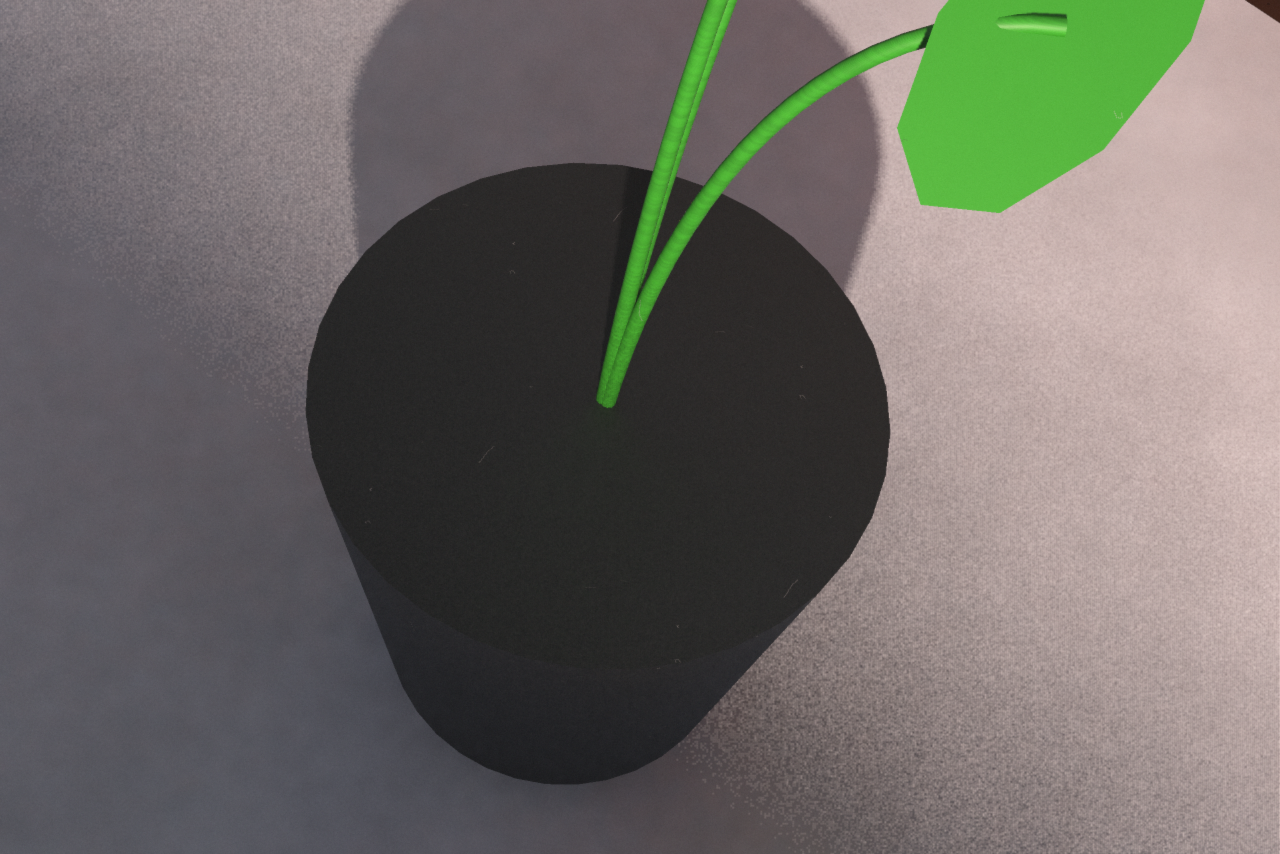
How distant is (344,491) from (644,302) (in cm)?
8.6

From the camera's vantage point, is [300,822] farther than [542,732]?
Yes

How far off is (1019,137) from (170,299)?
14.07 inches

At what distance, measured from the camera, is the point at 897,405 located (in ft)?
2.352

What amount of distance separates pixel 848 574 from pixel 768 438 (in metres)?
0.140

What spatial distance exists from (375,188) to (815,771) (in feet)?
0.784

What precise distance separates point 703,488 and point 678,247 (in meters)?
0.075

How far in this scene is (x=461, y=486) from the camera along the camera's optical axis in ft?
1.768

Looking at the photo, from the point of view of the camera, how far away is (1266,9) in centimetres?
100.6

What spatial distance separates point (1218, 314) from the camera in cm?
74.8

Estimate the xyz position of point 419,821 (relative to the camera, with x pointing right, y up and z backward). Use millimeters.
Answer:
(-61, -110, -631)

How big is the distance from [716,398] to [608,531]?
0.153 feet

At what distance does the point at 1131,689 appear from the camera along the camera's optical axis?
676 millimetres

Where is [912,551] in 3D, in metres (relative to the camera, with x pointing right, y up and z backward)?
(0.083, -0.038, -0.691)

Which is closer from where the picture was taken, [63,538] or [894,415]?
[63,538]

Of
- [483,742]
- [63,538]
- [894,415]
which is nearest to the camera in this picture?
[483,742]

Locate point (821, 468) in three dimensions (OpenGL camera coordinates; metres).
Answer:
(0.044, -0.010, -0.552)

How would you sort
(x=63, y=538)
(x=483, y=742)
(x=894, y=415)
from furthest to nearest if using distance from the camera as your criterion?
(x=894, y=415)
(x=63, y=538)
(x=483, y=742)

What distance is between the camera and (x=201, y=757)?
0.634 m

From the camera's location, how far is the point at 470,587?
1.725 ft

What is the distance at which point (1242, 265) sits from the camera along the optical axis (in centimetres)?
75.9

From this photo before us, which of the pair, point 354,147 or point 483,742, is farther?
point 354,147

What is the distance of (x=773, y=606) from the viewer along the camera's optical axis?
1.745 feet
